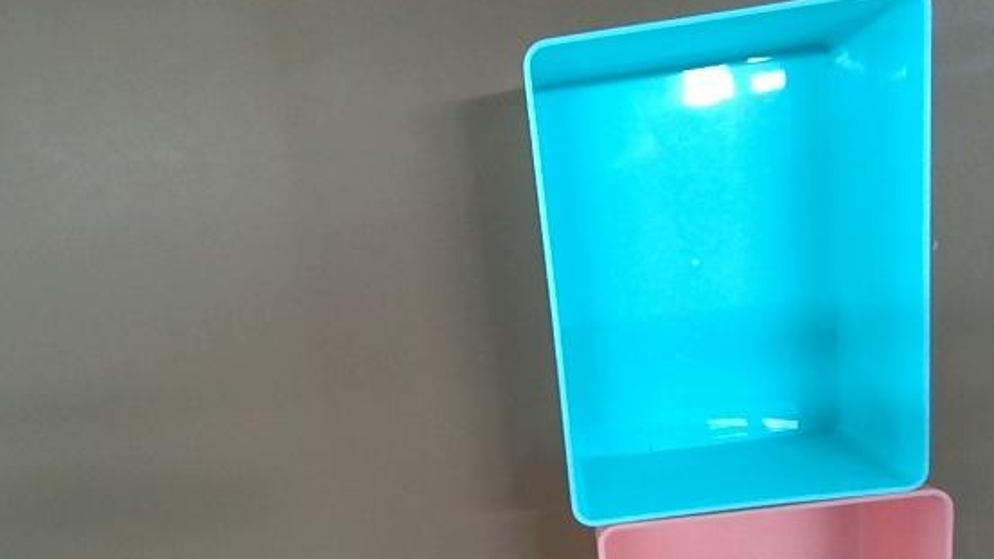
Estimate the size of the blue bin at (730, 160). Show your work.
True size ≈ 32.0 cm
Edges: (724, 12), (779, 502)
Size in the image = sqrt((779 - 724)^2 + (502 - 12)^2) = 493 px
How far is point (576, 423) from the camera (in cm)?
56.9
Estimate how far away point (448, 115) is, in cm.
52.2
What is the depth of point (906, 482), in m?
0.47
